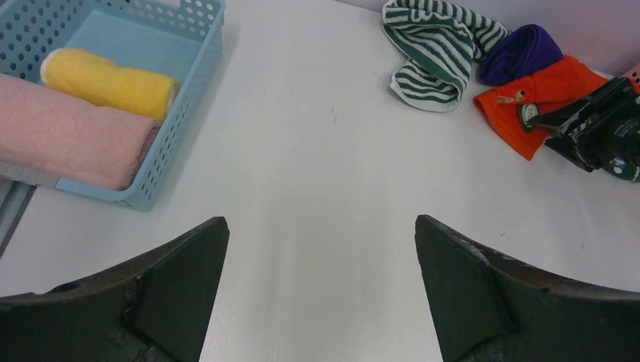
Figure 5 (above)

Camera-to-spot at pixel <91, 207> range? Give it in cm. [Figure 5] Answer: Estimated at 36.9 centimeters.
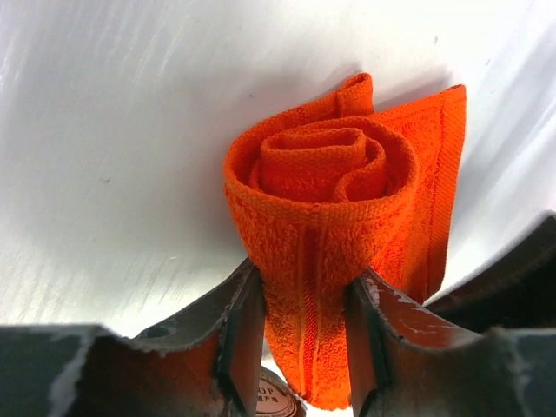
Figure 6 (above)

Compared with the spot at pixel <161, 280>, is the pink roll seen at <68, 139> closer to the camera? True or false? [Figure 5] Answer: False.
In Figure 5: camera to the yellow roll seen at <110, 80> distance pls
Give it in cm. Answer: 36.6 centimeters or so.
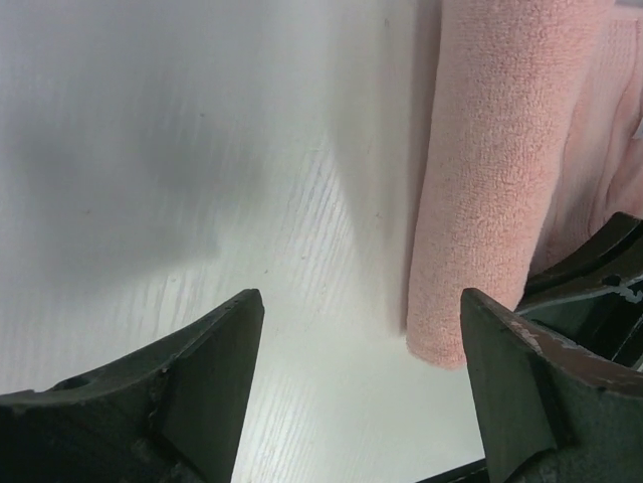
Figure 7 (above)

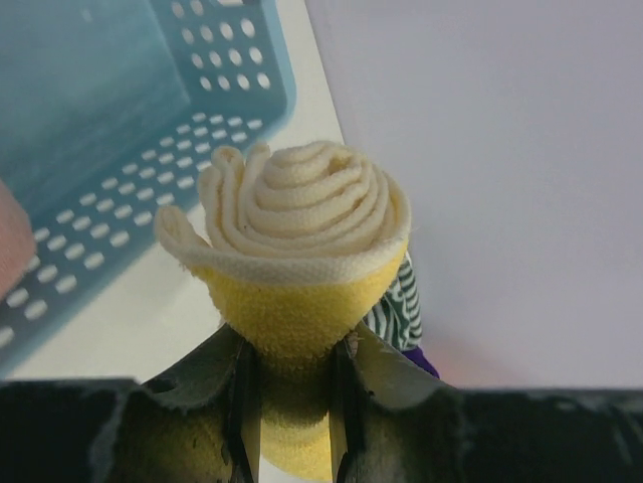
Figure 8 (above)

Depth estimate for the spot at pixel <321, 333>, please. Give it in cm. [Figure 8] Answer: I'd say 10.3 centimeters.
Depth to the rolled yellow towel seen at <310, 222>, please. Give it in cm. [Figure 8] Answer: Roughly 10.4 centimeters from the viewpoint.
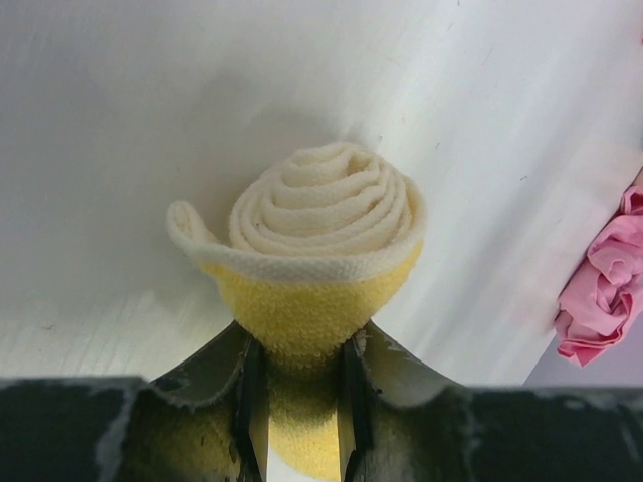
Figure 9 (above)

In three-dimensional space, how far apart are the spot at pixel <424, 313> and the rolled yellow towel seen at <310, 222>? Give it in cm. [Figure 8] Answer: My estimate is 59.4 centimeters.
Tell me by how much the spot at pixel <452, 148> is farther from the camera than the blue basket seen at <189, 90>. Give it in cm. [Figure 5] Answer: The spot at pixel <452, 148> is farther by 12.5 centimeters.
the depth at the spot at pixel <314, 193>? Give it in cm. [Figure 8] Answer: It's roughly 10.7 centimeters from the lens.
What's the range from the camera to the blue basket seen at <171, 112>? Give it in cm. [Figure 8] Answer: Approximately 27.4 centimeters.
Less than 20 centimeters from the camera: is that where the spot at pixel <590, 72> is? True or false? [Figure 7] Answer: False.
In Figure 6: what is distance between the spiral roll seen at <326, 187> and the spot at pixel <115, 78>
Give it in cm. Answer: About 6.2 centimeters.
